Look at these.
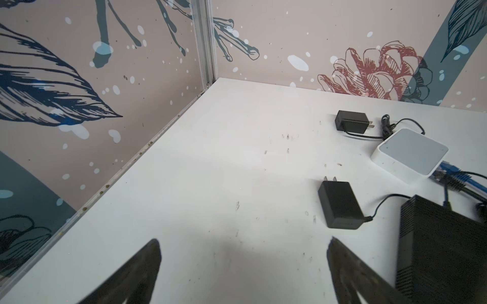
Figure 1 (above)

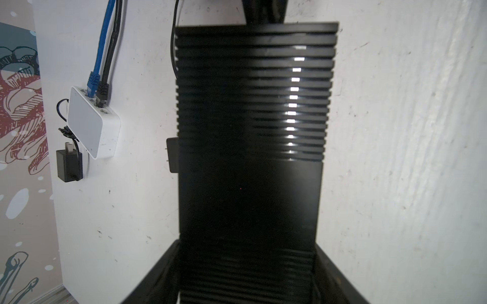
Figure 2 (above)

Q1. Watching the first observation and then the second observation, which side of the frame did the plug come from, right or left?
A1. Right

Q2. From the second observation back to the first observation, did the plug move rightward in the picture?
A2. Yes

